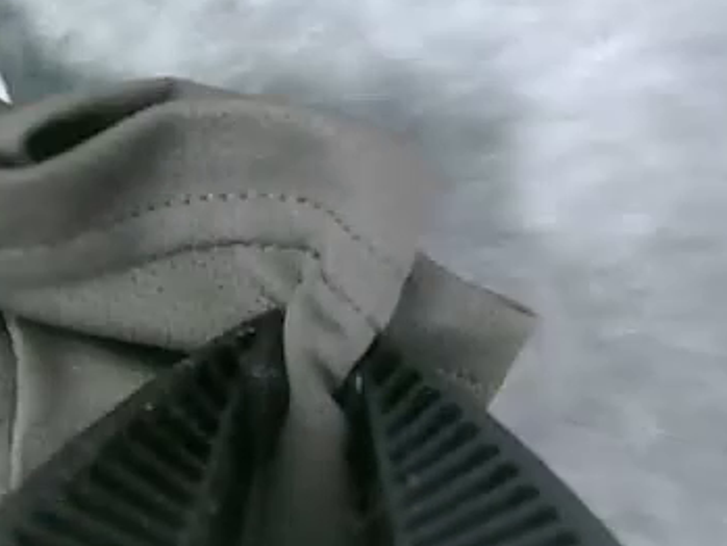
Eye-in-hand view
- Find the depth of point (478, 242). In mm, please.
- Estimated at 155 millimetres.
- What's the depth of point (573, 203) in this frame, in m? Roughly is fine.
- Close to 0.16 metres.
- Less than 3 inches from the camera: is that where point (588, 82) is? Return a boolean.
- False
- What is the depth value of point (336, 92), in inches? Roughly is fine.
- Approximately 6 inches.
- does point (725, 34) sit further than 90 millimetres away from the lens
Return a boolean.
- True
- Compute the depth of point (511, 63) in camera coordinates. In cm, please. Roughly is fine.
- About 15 centimetres from the camera.
